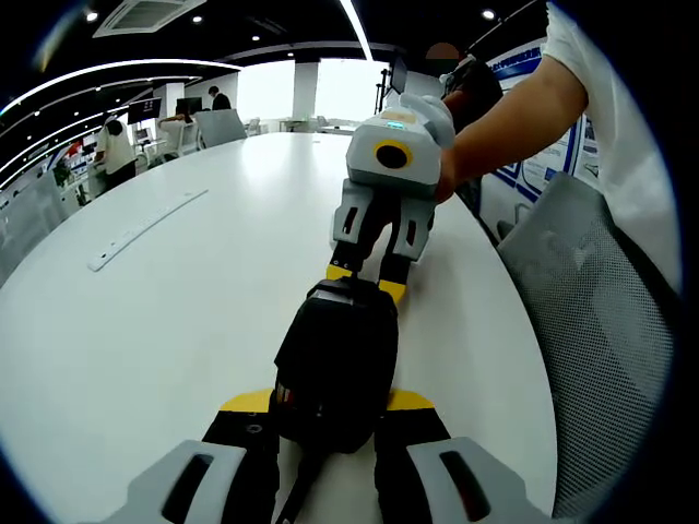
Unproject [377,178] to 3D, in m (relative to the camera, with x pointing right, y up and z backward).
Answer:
(0.033, 0.080, -0.174)

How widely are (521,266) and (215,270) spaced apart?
0.432 m

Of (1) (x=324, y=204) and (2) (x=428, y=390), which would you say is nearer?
(2) (x=428, y=390)

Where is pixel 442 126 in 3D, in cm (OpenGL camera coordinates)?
(8.1, 11.5, -13.5)

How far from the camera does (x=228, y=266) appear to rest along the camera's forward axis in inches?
9.24

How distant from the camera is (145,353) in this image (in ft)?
0.456

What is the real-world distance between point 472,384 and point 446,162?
0.734 feet

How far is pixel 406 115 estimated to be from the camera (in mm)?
139

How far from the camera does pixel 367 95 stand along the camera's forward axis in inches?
154.92

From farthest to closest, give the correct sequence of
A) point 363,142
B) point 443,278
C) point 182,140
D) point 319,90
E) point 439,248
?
point 319,90, point 182,140, point 439,248, point 443,278, point 363,142

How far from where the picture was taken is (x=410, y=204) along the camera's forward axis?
0.192 metres

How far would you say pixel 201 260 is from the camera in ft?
0.785

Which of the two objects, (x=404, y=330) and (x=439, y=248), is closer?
(x=404, y=330)

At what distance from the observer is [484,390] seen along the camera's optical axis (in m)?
0.143

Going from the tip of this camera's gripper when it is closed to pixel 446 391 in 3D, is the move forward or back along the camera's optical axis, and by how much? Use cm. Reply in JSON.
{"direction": "forward", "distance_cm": 3.0}

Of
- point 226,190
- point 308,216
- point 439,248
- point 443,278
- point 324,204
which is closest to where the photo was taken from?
point 443,278

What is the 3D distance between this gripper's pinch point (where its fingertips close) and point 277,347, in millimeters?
71

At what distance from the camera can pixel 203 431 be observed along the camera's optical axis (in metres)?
0.107

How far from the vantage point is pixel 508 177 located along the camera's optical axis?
167.2 cm

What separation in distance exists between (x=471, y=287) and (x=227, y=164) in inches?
29.13

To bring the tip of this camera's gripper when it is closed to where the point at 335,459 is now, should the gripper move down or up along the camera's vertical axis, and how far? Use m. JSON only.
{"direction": "down", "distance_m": 0.051}

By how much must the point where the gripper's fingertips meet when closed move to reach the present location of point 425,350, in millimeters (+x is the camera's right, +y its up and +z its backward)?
(70, -3, -58)

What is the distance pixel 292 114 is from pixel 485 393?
593.2 centimetres

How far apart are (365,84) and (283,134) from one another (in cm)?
414.4

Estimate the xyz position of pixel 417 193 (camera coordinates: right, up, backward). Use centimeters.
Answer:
(7.1, 7.2, -18.3)

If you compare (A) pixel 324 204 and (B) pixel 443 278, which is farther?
(A) pixel 324 204

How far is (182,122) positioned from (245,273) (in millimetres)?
3620
